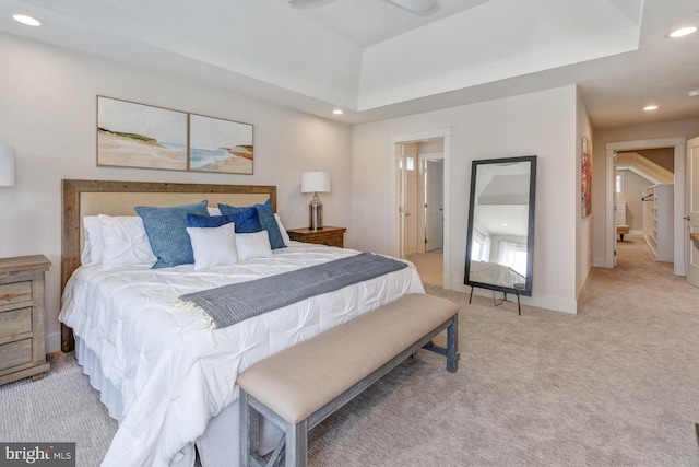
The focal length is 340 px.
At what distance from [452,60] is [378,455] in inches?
141

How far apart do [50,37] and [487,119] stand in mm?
4188

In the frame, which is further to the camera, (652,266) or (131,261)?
(652,266)

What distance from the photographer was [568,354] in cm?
268

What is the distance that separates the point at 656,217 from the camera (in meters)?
6.77

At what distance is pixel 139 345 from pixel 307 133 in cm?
367

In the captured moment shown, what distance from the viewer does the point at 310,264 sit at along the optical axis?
2.63 m

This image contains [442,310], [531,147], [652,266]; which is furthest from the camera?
[652,266]

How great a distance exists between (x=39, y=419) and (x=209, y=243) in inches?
52.6

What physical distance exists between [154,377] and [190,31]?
106 inches

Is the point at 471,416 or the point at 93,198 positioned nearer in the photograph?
the point at 471,416

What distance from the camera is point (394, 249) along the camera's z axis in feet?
17.0

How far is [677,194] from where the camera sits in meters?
5.30

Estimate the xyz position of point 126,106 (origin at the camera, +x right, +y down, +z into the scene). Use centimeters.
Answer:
(-195, -111, 298)

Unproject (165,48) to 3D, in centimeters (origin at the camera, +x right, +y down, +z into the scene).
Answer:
(-146, -147, 271)

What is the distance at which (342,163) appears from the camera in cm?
530

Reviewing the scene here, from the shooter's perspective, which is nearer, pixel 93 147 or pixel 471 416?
pixel 471 416

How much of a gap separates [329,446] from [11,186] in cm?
273

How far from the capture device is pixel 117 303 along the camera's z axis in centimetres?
182

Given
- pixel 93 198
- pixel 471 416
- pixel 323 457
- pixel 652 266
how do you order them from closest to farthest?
pixel 323 457 → pixel 471 416 → pixel 93 198 → pixel 652 266

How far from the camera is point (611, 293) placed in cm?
432

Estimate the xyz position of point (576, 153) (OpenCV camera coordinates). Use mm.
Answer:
(2376, -836, 3570)

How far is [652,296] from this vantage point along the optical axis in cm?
414
